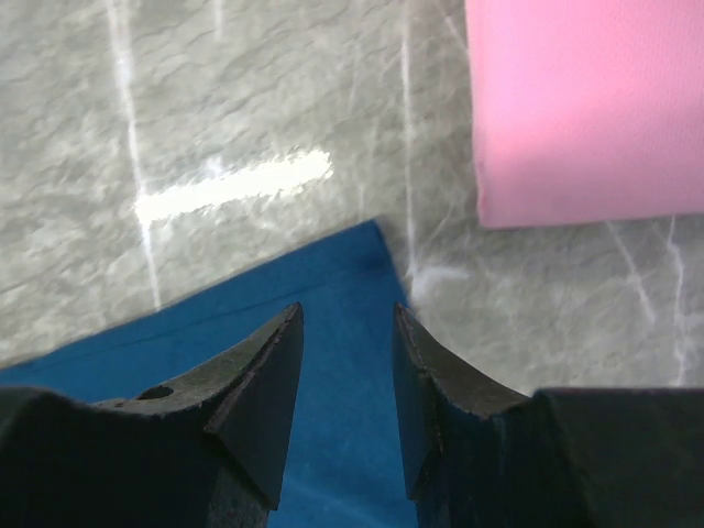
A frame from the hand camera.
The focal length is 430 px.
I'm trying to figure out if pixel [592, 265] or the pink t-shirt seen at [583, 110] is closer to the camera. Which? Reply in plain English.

The nearer to the camera, of pixel [592, 265] and the pink t-shirt seen at [583, 110], is the pink t-shirt seen at [583, 110].

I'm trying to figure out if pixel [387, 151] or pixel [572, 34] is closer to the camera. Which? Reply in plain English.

The nearer to the camera, of pixel [387, 151] and pixel [572, 34], is pixel [572, 34].

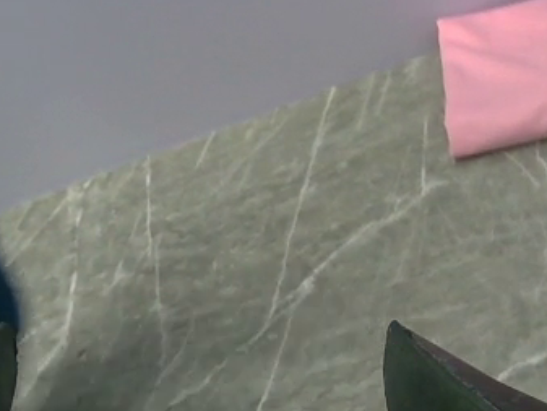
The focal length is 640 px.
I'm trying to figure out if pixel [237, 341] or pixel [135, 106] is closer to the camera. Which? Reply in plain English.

The nearer to the camera, of pixel [237, 341] and pixel [135, 106], is pixel [237, 341].

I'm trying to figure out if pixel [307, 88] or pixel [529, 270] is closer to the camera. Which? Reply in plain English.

The nearer to the camera, of pixel [307, 88] and pixel [529, 270], is pixel [529, 270].

